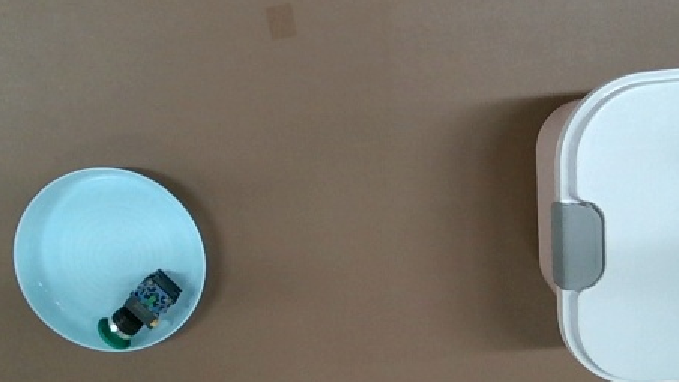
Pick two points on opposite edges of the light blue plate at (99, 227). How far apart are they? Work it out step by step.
Real span ≈ 18.6 cm
Edges: (14, 260), (205, 260)
Apparent span = 205 - 14 = 191 px
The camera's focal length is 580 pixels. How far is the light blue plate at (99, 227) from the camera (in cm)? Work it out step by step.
Distance from the camera = focal length × real span / apparent span = 580 × 18.6 / 191 = 56.5 cm
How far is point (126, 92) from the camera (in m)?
0.55
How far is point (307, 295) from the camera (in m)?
0.59
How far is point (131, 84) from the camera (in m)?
0.55
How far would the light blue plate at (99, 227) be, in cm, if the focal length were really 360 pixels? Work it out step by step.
Distance from the camera = focal length × real span / apparent span = 360 × 18.6 / 191 = 35.1 cm
